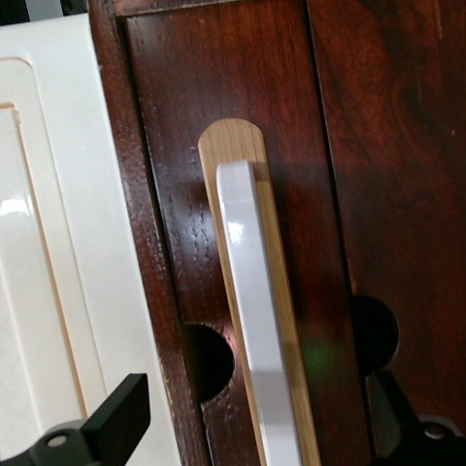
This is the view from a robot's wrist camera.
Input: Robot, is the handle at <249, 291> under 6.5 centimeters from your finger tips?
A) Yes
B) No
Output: A) Yes
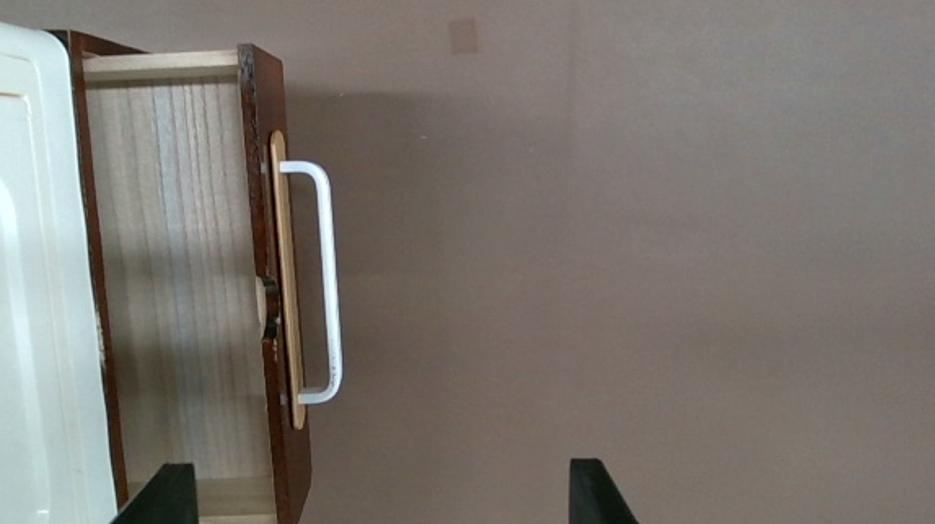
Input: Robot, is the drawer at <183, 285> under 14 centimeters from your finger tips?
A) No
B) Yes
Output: A) No
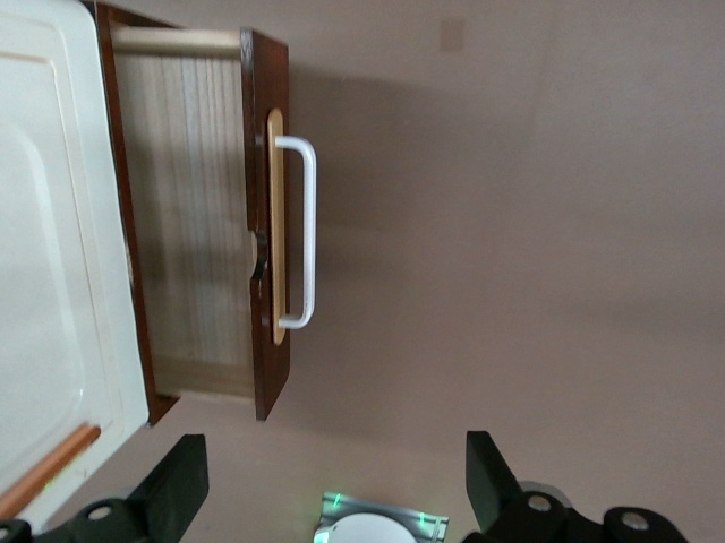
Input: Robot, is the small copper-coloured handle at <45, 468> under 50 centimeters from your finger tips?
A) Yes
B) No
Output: A) Yes
